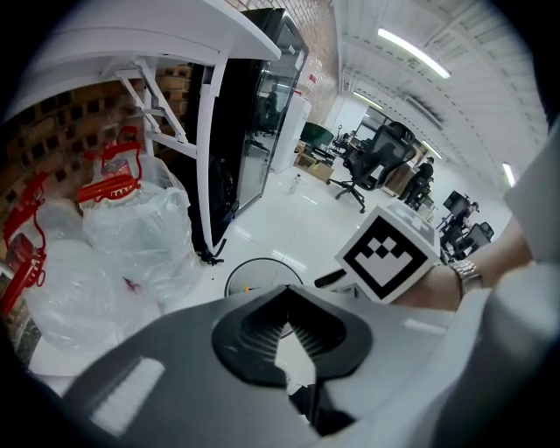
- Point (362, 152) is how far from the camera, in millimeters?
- About 1255 millimeters from the camera.
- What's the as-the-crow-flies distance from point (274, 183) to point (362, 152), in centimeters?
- About 105.6 centimeters, straight-line.
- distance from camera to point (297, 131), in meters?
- Somewhere near 1.251 meters.
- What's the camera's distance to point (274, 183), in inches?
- Its depth is about 51.5 inches.
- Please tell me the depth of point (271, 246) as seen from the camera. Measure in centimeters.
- Its depth is about 76.8 centimeters.
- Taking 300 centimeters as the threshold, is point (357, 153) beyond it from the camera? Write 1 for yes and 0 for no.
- 0
